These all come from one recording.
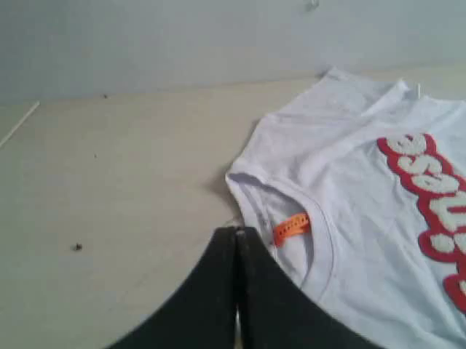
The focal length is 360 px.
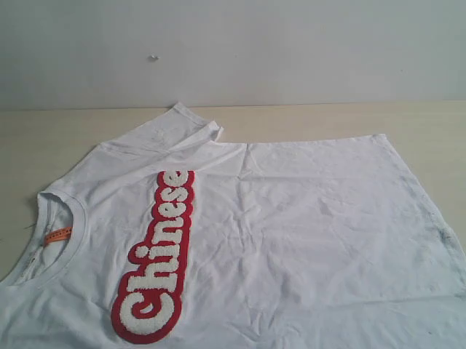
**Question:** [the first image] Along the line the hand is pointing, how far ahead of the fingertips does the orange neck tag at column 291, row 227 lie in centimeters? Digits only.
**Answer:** 20.6

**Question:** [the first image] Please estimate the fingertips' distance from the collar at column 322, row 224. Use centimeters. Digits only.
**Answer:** 25.8

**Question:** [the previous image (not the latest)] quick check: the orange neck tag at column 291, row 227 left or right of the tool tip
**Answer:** right

